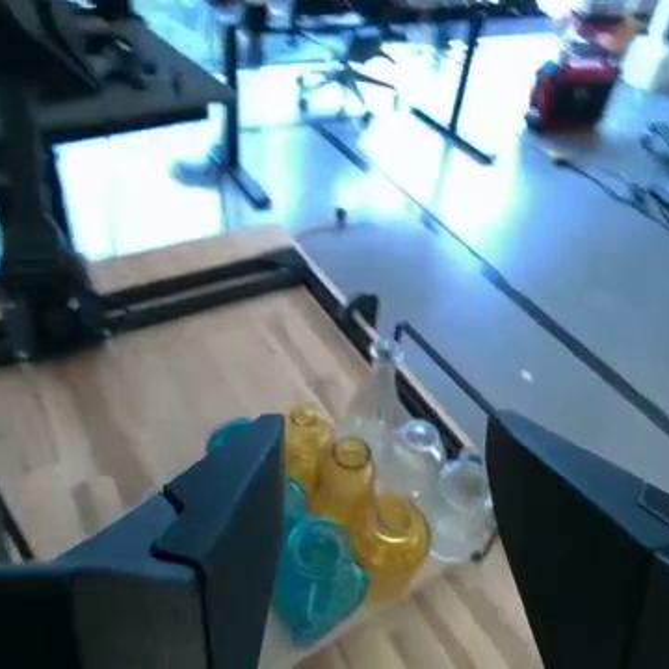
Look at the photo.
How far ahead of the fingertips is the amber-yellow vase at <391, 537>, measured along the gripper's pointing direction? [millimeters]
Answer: The amber-yellow vase at <391, 537>: 307 millimeters.
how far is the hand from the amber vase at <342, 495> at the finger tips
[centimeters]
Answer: The amber vase at <342, 495> is 44.0 centimeters away.
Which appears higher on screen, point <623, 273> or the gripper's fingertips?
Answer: In the image, point <623, 273> appears higher than the gripper's fingertips.
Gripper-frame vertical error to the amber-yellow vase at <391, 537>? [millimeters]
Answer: You'd move 273 millimeters down.
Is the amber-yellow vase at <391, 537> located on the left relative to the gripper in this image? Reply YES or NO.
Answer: NO
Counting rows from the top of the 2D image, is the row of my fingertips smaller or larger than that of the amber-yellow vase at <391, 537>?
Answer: The row number is smaller for the fingertips.
